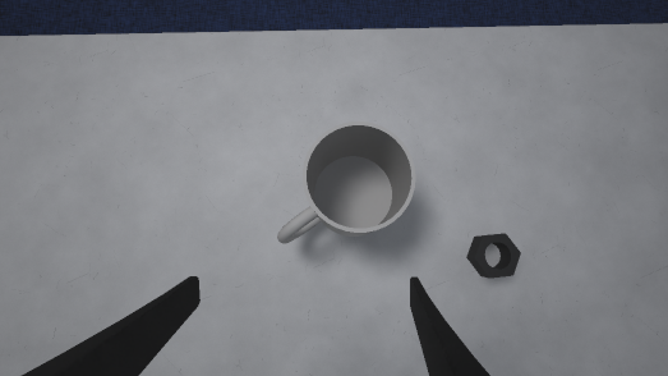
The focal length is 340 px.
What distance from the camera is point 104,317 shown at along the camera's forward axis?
317 millimetres

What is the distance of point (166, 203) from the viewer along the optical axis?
33.4 cm

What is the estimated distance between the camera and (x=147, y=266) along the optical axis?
0.324 meters

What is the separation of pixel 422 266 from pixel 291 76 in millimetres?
235

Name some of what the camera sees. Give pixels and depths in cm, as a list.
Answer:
- mug (354, 182): 33.1 cm
- nut (505, 252): 31.2 cm

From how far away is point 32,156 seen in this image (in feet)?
1.125

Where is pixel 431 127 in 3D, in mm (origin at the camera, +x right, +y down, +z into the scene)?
(102, -63, 345)

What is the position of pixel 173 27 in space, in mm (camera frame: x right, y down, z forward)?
(-644, -647, 1390)

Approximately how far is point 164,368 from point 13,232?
0.190 meters

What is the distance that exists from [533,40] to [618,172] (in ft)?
0.554

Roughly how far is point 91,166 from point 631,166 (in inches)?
21.59

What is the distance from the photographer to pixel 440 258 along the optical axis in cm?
32.2

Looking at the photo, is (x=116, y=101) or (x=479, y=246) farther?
(x=116, y=101)

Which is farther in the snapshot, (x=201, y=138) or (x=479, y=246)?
(x=201, y=138)

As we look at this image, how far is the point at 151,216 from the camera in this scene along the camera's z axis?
1.088ft

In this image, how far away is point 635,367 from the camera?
30.2cm

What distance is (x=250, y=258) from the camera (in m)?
0.324

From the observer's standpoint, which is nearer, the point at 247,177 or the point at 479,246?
the point at 479,246
